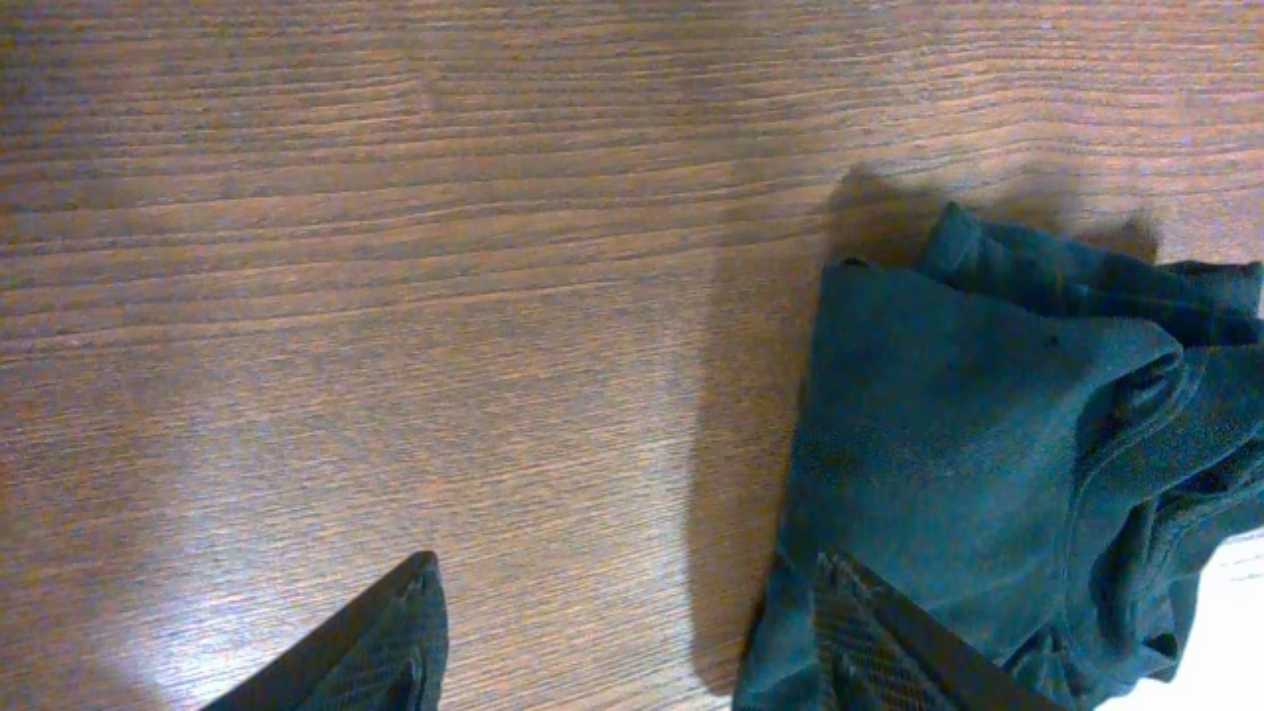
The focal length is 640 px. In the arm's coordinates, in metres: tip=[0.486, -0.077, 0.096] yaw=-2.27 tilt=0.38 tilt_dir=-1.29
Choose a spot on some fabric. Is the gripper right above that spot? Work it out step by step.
Fabric: pixel (1029, 461)
Spot straight below the gripper: (555, 419)
Error right in the image ≈ 0.128 m
Error up in the image ≈ -0.006 m
Image right, in the arm's axes = (cos(yaw), sin(yaw)) = (cos(-2.27), sin(-2.27)) = (-0.644, -0.765)
Image up, in the arm's axes = (-sin(yaw), cos(yaw)) = (0.765, -0.644)
Move = error right × image right + error up × image up = 0.128 × (-0.644, -0.765) + (-0.006) × (0.765, -0.644) = (-0.087, -0.094) m
Target = tip + move = (0.486, -0.077) + (-0.087, -0.094) = (0.399, -0.171) m
Length of the move = √((-0.087)² + (-0.094)²) = 0.128 m
Lined up (within 0.02 m)? 0.128 ≥ 0.02, so no
